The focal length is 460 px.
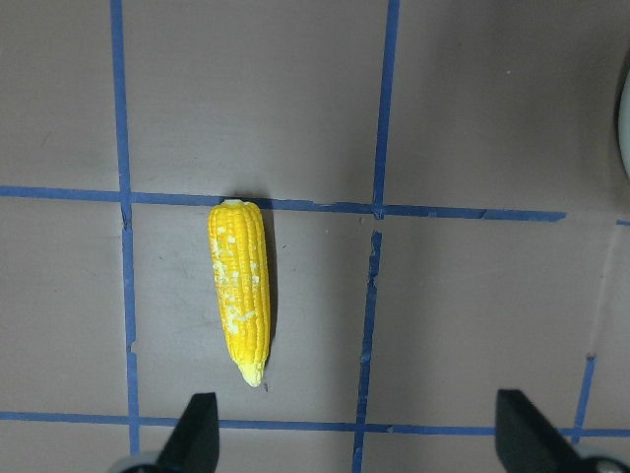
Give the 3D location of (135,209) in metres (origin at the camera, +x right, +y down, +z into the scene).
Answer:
(-0.174, -0.028, 0.436)

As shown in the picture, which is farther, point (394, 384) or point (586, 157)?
point (394, 384)

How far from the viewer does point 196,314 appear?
46.3 cm

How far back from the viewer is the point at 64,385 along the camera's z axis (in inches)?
18.71

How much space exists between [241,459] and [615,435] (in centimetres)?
41.7

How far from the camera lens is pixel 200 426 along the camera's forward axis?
125 millimetres

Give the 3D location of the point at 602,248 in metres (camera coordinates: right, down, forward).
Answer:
(0.286, 0.011, 0.457)

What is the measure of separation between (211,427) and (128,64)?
0.368m

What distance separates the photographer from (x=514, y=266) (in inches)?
18.05

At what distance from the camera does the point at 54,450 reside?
1.614ft

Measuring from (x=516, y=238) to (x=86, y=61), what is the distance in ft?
1.426

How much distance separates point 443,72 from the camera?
0.414m

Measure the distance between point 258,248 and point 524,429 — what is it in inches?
12.09

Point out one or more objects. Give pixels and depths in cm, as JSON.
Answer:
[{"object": "corn", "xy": [240, 291], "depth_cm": 40.7}]

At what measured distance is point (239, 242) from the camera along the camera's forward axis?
39.6 centimetres

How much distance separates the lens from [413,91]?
1.370 ft

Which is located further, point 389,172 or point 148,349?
point 148,349
